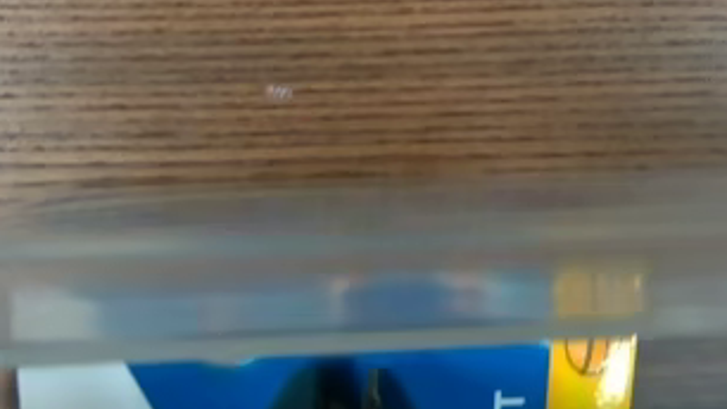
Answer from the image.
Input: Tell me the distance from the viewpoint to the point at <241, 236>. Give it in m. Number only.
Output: 0.14
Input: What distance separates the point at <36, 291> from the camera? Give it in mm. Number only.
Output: 134
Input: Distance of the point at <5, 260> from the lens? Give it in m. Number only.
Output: 0.13
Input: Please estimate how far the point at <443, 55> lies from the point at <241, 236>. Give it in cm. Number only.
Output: 5
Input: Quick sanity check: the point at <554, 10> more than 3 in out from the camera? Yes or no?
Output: yes
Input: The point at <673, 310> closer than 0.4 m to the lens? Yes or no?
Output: yes
